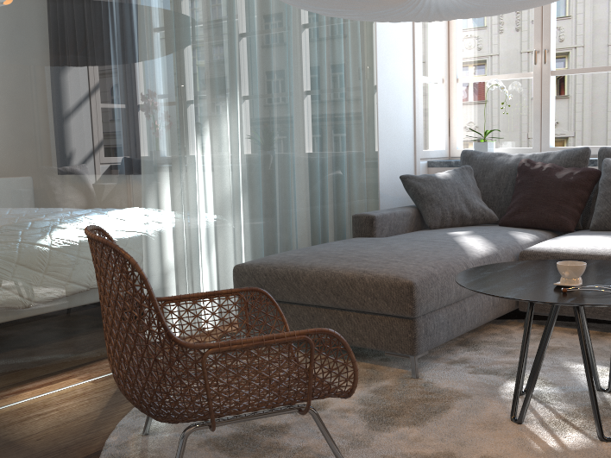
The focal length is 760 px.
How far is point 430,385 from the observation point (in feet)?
9.45

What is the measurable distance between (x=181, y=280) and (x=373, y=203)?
5.38 ft

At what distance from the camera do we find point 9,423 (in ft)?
8.81

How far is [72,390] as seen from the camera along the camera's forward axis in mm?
3042

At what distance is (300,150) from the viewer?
4.19 metres

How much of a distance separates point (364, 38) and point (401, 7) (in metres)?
1.62

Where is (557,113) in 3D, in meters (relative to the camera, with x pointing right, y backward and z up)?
(20.27, -60.99, 9.31)

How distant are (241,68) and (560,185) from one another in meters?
1.88

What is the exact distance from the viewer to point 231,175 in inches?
148

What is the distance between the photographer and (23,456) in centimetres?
239

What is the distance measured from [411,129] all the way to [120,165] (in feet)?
7.91

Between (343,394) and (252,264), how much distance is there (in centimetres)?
139

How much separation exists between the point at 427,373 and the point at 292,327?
0.64m

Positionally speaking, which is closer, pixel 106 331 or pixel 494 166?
pixel 106 331

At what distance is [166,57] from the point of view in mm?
3420

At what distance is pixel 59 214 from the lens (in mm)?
3021

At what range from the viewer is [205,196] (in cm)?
364

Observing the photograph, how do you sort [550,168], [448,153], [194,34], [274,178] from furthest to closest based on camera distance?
[448,153] > [550,168] > [274,178] > [194,34]

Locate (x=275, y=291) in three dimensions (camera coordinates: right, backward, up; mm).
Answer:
(-130, -3357, -274)

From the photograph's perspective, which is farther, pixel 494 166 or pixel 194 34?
pixel 494 166

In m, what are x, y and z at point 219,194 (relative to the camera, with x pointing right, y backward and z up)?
(-0.41, -3.71, 0.17)

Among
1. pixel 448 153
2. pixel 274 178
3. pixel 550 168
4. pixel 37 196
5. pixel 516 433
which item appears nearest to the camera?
pixel 516 433

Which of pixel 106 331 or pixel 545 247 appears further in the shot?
pixel 545 247
